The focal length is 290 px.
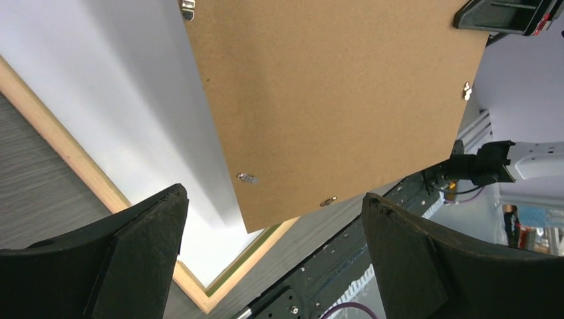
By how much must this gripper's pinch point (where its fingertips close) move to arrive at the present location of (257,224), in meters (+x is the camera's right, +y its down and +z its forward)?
(-0.026, 0.056, 0.182)

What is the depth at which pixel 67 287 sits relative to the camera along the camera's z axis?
0.064 m

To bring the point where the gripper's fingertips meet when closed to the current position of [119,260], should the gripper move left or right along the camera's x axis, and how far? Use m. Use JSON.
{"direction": "left", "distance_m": 0.045}

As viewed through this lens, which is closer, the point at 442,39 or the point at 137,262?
the point at 137,262

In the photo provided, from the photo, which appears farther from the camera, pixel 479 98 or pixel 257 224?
pixel 479 98

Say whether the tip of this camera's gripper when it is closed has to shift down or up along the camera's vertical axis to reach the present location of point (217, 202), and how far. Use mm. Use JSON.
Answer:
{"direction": "down", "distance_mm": 37}

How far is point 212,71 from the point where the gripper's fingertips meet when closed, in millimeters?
120

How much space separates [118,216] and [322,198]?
267 mm

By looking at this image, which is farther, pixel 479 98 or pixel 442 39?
pixel 479 98

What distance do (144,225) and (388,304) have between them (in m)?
0.099

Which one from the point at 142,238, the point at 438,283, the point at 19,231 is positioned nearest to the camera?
the point at 438,283

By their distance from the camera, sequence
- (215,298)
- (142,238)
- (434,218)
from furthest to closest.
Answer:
(434,218)
(215,298)
(142,238)

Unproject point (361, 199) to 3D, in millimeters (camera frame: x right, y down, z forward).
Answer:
(150, 74, 543)

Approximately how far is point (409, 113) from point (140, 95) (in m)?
0.304

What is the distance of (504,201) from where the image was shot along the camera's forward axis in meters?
0.913

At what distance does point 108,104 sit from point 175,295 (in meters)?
0.236

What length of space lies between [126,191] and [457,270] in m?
0.327

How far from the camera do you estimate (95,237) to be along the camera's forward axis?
8.0 cm

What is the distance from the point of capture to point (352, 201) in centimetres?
52.8

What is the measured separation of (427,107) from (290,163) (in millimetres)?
174

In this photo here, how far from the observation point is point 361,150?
323 mm

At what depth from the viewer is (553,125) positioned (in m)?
0.768

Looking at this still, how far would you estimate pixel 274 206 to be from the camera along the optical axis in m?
0.323

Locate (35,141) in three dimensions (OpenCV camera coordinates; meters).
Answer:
(-0.236, -0.018, 0.272)

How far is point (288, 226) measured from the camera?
1.390 feet

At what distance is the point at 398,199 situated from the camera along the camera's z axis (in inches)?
23.91

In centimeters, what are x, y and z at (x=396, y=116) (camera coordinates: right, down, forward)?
(12.5, -4.8, 31.5)
